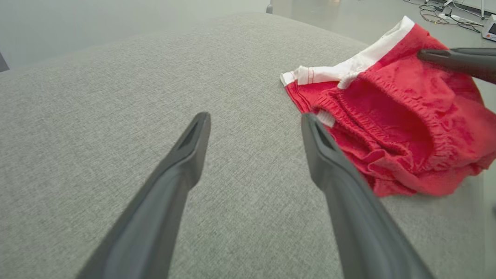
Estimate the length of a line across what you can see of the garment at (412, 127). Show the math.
Actual size: about 14.2 cm
Opposite edges: (354, 56), (458, 183)
Size in pixels = sqrt((458 - 354)^2 + (183 - 56)^2) = 164 px
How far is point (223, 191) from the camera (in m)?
0.15
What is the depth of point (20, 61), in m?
0.46
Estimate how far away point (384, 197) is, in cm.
16.9
